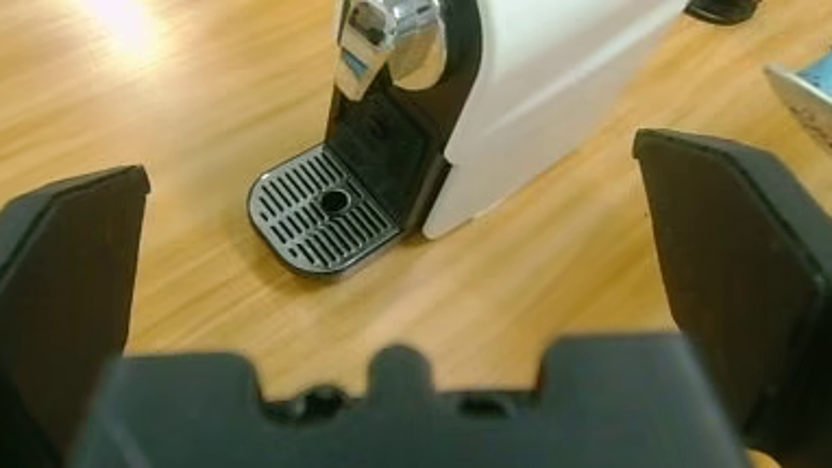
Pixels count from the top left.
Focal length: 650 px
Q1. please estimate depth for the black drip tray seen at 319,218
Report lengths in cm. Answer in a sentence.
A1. The distance from the camera to the black drip tray seen at 319,218 is 41 cm.

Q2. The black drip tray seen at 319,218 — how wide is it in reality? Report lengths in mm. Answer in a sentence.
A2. From the image, the width of the black drip tray seen at 319,218 is estimated at 83 mm.

